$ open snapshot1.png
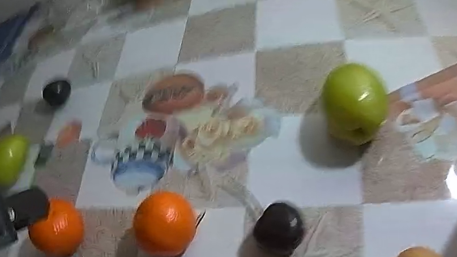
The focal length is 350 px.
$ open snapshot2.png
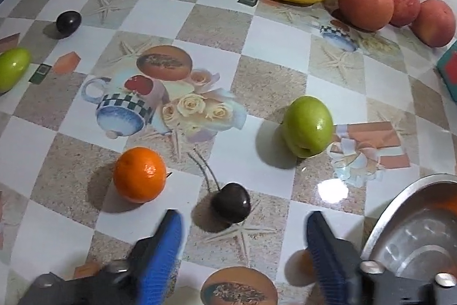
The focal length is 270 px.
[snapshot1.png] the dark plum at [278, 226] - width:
0.025 m
